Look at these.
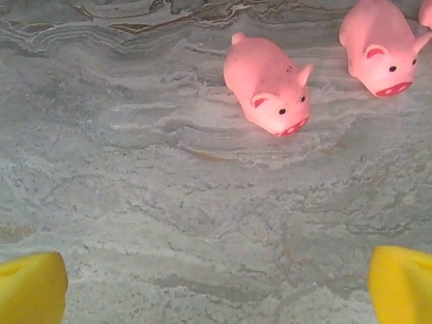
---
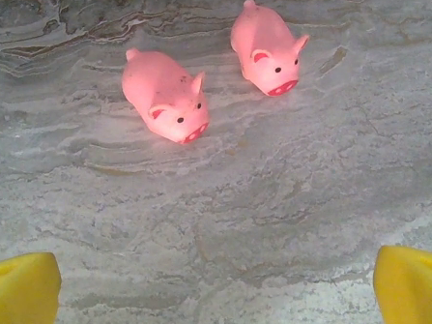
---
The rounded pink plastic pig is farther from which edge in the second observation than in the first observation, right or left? Right
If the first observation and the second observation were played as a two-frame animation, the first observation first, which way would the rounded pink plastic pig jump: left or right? Left
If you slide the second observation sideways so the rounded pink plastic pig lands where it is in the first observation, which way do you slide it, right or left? Right
